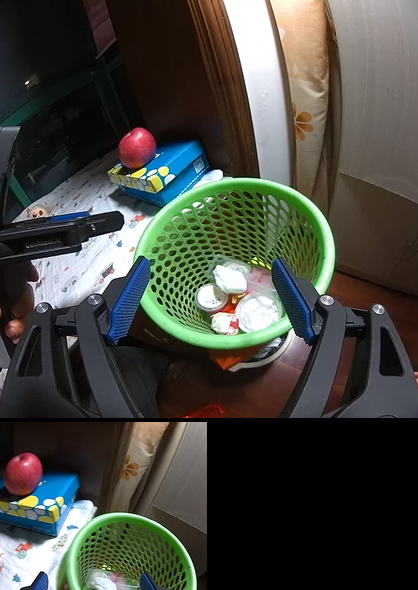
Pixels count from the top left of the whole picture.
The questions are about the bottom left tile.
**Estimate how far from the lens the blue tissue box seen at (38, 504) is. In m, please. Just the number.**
0.248

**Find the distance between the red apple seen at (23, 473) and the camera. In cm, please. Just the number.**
23.1

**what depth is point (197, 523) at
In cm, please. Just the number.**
58.6

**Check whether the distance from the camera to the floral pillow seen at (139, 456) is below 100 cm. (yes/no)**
yes

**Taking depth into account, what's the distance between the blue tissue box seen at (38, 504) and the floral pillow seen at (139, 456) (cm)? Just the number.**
49.7

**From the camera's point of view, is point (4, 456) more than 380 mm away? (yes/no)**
yes

